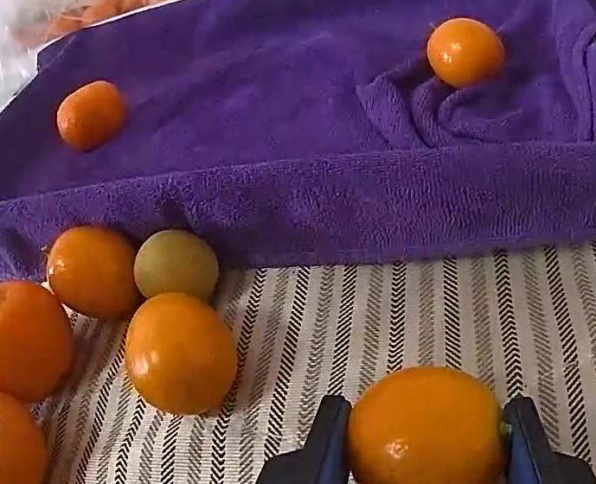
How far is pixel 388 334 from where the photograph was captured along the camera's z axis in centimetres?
14.8

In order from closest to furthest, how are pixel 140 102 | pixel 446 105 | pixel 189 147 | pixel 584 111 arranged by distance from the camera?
pixel 584 111 → pixel 446 105 → pixel 189 147 → pixel 140 102

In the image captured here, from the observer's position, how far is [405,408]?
0.10 m

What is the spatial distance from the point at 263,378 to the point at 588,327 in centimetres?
9.3

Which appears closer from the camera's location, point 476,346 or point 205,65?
point 476,346

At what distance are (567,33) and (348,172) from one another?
0.12 metres

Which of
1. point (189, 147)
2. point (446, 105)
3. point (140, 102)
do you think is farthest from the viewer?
point (140, 102)

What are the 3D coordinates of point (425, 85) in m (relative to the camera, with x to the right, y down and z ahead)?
(0.052, -0.067, 0.216)

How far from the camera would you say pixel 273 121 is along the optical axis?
0.24 meters

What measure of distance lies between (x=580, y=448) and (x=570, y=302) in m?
0.04

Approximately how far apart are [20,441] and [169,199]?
0.09 meters

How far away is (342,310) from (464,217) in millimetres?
45

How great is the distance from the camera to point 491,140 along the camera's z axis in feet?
0.59

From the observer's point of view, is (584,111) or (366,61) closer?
(584,111)

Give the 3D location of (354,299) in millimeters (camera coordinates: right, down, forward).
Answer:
(17, 17, 161)

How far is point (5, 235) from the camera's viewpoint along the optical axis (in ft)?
0.67

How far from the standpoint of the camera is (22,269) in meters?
0.21

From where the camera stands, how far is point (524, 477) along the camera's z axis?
0.269 ft

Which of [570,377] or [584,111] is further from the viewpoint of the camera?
[584,111]

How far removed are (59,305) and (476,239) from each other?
0.458 ft

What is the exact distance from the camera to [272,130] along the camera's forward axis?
0.765 ft

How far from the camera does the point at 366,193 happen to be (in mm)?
149

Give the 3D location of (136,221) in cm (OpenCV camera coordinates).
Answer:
(-5.6, -0.7, 17.8)
